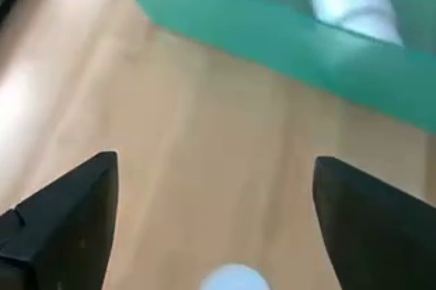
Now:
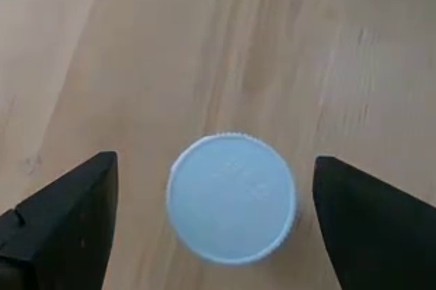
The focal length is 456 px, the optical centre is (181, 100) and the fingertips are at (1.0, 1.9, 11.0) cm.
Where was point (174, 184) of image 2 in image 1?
out of view
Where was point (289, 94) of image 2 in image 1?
[294, 242]
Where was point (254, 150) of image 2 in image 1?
[251, 278]
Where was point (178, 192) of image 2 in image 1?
out of view
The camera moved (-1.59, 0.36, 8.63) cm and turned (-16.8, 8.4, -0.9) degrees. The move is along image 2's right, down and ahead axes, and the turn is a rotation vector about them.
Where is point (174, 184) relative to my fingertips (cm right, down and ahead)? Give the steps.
Same point in image 1: out of view, so can't triangulate
Depth: about 10.1 cm
Right of the camera = (x - centre x) * depth / focal length = (174 - 181) * 10.1 / 456 = -0.2 cm
Down from the camera = (y - centre y) * depth / focal length = (184 - 100) * 10.1 / 456 = 1.9 cm
From the fingertips = (right, down, depth) - fingertips = (-0.2, 1.9, 10.1) - (1.0, 1.9, 11.0) = (-1.2, 0.0, -0.9) cm
Between the fingers? yes
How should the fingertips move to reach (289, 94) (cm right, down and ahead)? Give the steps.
Same point in image 1: (294, 242)
Lens distortion: small
Corrected for the turn = (294, 242) rotated by (16.8, -8.4, 0.9) degrees = (220, 103)
Disparity in x = 220 - 289 = -69 px
Pixels from centre = 220 - 181 = 39 px
Depth = (focal length * move right - pixels from centre * move ahead) / disparity = (456 * (-1.59) - 39 * 8.63) / (-69) = (-725.04 - 336.57) / (-69) = -1061.61 / (-69) = 15.4 cm
Right of the camera = (x - centre x) * depth / focal length = (289 - 181) * 15.4 / 456 = 3.6 cm
Down from the camera = (y - centre y) * depth / focal length = (94 - 100) * 15.4 / 456 = -0.2 cm
From the fingertips = (right, down, depth) - fingertips = (3.6, -0.2, 15.4) - (1.0, 1.9, 11.0) = (2.6, -2.1, 4.4) cm
Between the fingers? no
